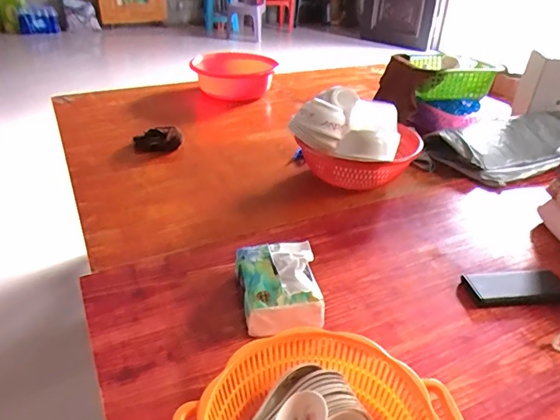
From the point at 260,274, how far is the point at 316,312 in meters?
0.094

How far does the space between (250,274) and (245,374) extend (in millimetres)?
168

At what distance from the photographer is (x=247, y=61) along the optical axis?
5.048 ft

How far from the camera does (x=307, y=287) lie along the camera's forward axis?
24.01 inches

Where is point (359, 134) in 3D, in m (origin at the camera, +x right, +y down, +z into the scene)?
(0.142, -0.135, 0.810)

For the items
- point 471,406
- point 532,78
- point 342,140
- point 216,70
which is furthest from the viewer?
point 216,70

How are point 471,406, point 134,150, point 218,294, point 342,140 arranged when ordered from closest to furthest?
point 471,406, point 218,294, point 342,140, point 134,150

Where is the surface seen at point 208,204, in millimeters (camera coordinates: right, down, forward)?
(-141, -11, 887)

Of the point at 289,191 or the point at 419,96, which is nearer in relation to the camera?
the point at 289,191

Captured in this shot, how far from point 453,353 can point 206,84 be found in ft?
3.793

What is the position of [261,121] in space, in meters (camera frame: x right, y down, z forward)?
(-0.055, -0.268, 1.368)

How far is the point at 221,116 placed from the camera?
1.357m

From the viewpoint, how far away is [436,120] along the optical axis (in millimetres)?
1192

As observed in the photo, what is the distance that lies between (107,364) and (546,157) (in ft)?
3.390

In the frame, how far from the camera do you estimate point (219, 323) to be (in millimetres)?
621

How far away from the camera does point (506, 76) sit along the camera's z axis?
1.587 meters

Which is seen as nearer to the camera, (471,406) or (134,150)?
(471,406)

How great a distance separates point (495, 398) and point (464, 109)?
2.977ft

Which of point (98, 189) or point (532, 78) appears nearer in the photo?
point (98, 189)

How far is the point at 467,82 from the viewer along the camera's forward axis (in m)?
1.147

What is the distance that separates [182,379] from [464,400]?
33.2 cm

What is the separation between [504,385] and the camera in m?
0.546

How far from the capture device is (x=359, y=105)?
925 mm
